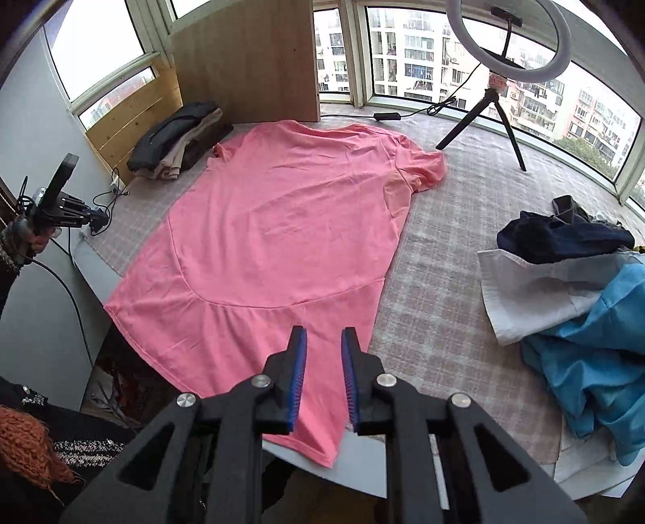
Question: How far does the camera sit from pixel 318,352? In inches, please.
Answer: about 11 inches

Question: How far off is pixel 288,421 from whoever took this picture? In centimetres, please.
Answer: about 7 centimetres

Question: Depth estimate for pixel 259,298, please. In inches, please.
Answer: about 12 inches

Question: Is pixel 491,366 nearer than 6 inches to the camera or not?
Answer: no

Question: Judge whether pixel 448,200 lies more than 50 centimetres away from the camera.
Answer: no

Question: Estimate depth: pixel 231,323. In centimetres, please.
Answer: about 30 centimetres

